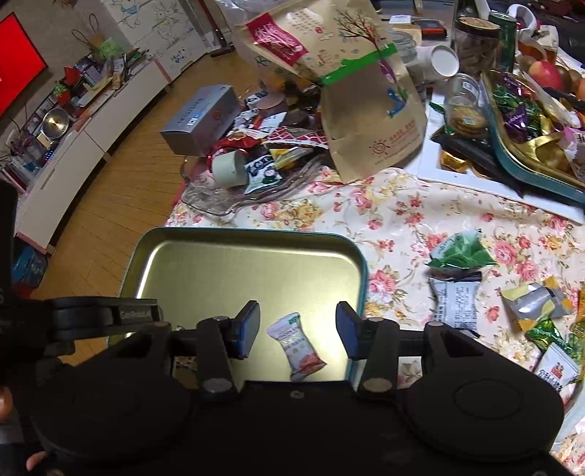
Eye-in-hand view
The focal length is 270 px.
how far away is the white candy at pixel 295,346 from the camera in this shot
23.1 centimetres, roughly.
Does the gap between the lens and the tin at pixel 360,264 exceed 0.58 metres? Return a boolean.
False
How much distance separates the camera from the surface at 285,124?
Maybe 35.4 centimetres.
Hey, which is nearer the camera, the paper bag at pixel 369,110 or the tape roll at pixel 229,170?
The nearer one is the paper bag.
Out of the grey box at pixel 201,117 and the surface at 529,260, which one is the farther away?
My answer is the grey box at pixel 201,117.
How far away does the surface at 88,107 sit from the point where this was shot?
About 119.6 centimetres from the camera.
